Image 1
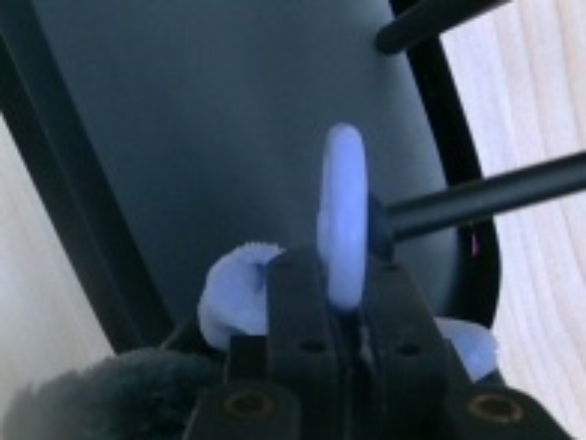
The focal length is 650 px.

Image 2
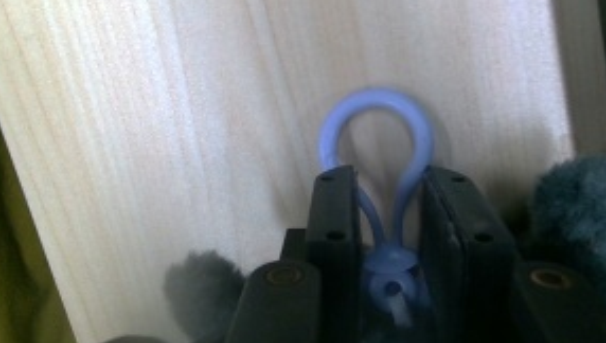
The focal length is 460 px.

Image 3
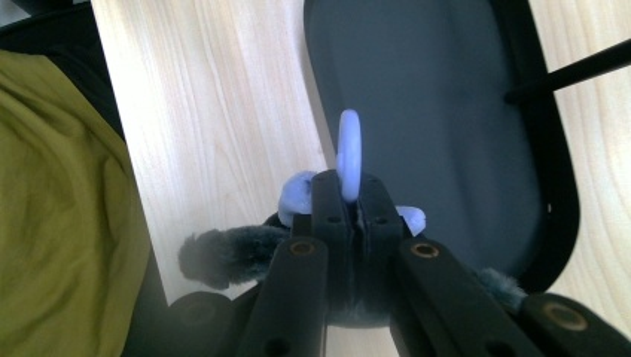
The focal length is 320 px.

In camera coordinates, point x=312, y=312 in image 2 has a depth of 63 millimetres.
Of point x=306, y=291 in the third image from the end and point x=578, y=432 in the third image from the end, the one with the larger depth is point x=578, y=432 in the third image from the end.
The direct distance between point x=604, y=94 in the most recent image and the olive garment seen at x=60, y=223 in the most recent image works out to 479 millimetres.
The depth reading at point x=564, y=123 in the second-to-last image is 101 millimetres.
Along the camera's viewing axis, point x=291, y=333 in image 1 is 84 millimetres out.
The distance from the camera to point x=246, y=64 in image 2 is 119 millimetres.
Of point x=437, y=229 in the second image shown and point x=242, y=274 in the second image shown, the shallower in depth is point x=437, y=229 in the second image shown.
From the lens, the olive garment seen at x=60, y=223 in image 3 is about 301 millimetres away.
